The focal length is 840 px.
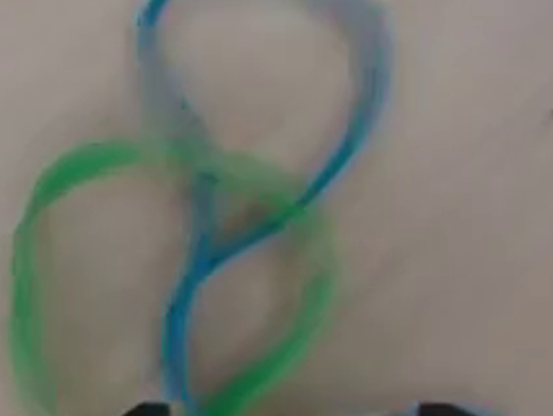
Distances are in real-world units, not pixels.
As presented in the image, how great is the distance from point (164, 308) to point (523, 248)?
6.4cm

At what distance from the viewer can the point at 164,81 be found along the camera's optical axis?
14.4 centimetres

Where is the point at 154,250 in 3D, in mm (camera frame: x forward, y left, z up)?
(145, 21, -8)

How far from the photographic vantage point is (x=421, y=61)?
0.488ft

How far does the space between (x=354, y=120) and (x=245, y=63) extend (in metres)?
0.021

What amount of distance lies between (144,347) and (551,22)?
8.9cm

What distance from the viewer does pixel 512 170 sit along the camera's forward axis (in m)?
0.152

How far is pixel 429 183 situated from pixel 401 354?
0.100 ft

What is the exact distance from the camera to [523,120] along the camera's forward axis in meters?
0.151

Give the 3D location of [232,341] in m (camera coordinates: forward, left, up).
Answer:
(0.148, 0.008, -0.024)

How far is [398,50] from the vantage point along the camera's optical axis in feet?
0.486

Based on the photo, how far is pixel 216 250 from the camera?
0.147m

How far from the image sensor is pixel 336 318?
0.150 meters

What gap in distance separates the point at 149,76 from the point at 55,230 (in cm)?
3.1

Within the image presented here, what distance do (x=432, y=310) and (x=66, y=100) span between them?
0.241 feet

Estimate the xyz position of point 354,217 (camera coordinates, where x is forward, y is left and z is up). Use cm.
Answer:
(14.9, -1.3, -0.2)

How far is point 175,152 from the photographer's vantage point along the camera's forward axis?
145 mm

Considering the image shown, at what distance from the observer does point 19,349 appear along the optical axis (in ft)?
0.471
